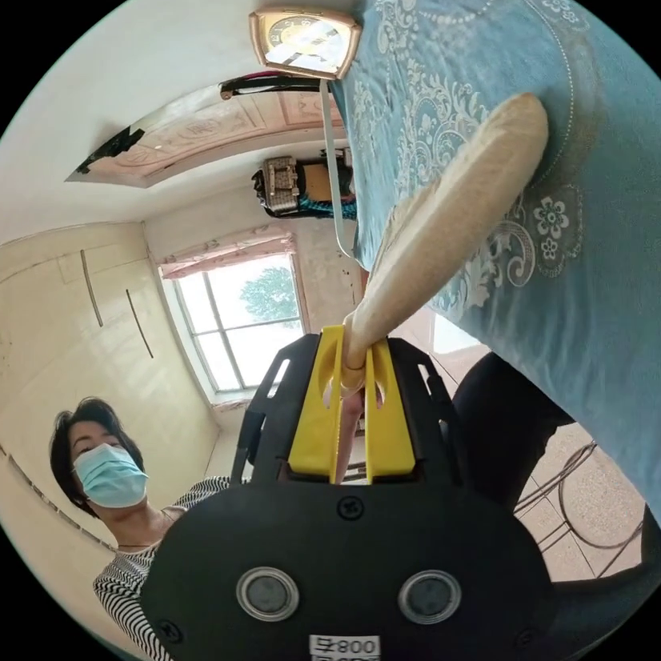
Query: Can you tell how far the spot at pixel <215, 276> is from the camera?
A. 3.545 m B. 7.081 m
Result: A
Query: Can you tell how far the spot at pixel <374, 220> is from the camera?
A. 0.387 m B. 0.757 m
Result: B
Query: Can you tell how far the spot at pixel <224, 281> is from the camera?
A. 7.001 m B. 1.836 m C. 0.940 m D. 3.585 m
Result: D
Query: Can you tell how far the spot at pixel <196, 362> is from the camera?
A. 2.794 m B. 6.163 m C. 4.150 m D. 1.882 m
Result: C
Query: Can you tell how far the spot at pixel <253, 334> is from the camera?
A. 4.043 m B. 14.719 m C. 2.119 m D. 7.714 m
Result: A
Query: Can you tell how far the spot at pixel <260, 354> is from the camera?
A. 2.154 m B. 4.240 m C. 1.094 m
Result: B
